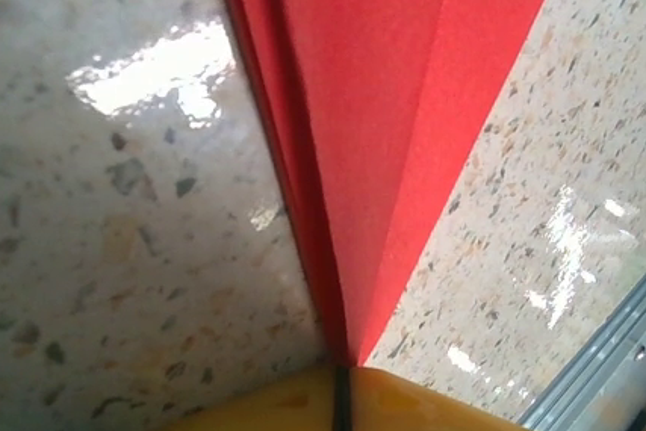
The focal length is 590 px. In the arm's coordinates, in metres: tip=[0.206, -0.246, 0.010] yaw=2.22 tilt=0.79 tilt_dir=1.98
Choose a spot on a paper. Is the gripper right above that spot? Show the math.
Paper: pixel (378, 46)
Where the gripper would land: (329, 385)
Gap right in the image ≈ 0.010 m
Gap up in the image ≈ 0.055 m
Image right, in the arm's axes = (cos(yaw), sin(yaw)) = (cos(2.22), sin(2.22)) = (-0.605, 0.797)
Image up, in the arm's axes = (-sin(yaw), cos(yaw)) = (-0.797, -0.605)
Move = gap right × image right + gap up × image up = 0.010 × (-0.605, 0.797) + 0.055 × (-0.797, -0.605) = (-0.050, -0.025) m
Target = tip + move = (0.206, -0.246) + (-0.050, -0.025) = (0.156, -0.271) m
Length of the move = √((-0.050)² + (-0.025)²) = 0.056 m
Lined up (within 0.02 m)? 0.056 ≥ 0.02, so no
